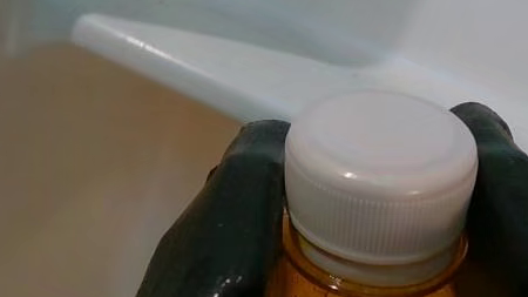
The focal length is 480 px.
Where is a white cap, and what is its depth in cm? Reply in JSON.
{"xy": [380, 174], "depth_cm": 6.4}
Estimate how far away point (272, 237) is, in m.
0.063
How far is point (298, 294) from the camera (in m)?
0.070
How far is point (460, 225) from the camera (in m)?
0.068
